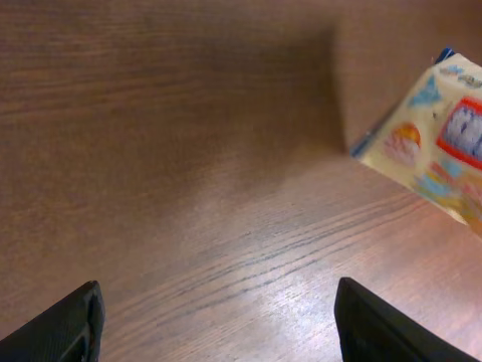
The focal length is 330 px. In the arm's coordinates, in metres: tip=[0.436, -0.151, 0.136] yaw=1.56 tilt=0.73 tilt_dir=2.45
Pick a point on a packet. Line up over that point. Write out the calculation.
Packet: at (454, 145)
Where the gripper would land: (114, 245)
Error right in the image ≈ 0.248 m
Error up in the image ≈ 0.080 m
Image right, in the arm's axes = (cos(yaw), sin(yaw)) = (cos(1.56), sin(1.56)) = (0.011, 1.000)
Image up, in the arm's axes = (-sin(yaw), cos(yaw)) = (-1.000, 0.011)
Move = error right × image right + error up × image up = 0.248 × (0.011, 1.000) + 0.080 × (-1.000, 0.011) = (-0.077, 0.249) m
Target = tip + move = (0.436, -0.151) + (-0.077, 0.249) = (0.359, 0.098) m
Distance to move = √((-0.077)² + 0.249²) = 0.261 m
Lined up already (within 0.02 m)? 0.261 ≥ 0.02, so no
